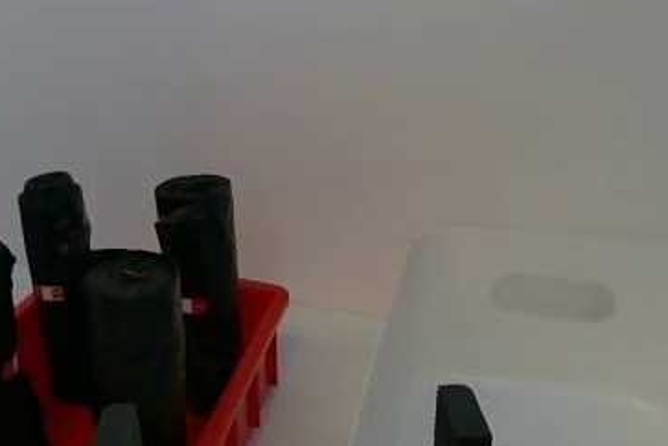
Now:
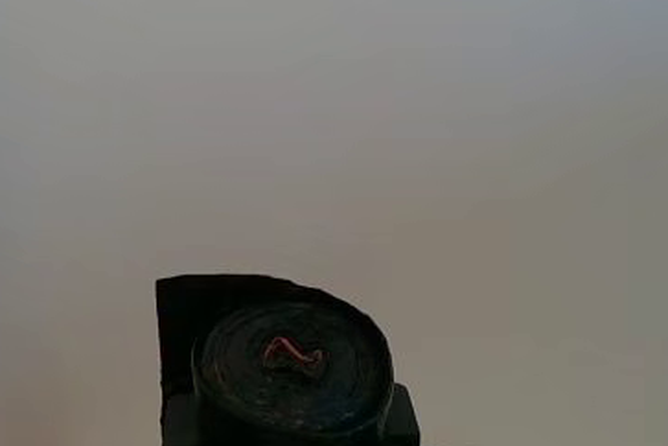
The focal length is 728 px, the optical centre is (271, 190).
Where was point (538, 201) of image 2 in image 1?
out of view
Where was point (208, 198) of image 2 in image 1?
[402, 12]
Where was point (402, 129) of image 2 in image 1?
out of view
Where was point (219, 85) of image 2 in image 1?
out of view
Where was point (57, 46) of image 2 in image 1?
out of view
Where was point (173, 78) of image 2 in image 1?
out of view
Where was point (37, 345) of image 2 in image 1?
[252, 160]
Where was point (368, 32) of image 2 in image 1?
out of view
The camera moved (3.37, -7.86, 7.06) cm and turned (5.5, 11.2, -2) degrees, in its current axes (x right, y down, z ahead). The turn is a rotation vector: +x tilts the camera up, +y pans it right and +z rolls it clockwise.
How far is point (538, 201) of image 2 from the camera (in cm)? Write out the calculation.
Same point in image 1: out of view, so can't triangulate
Depth ≈ 43.4 cm
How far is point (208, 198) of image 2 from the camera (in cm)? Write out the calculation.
Same point in image 1: (402, 12)
Lens distortion: small
Corrected for the turn = (402, 12) rotated by (-5.5, -11.2, 2) degrees = (262, 89)
Shift in y = 89 − 198 = -109 px
Pixels from centre = 89 − 190 = -101 px
Depth = (focal length × move down − pixels from centre × move ahead) ÷ shift = (728 × (-7.86) − (-101) × 7.06) ÷ (-109) = (-5722.08 − (-713.06)) ÷ (-109) = -5009.02 ÷ (-109) = 46.0 cm
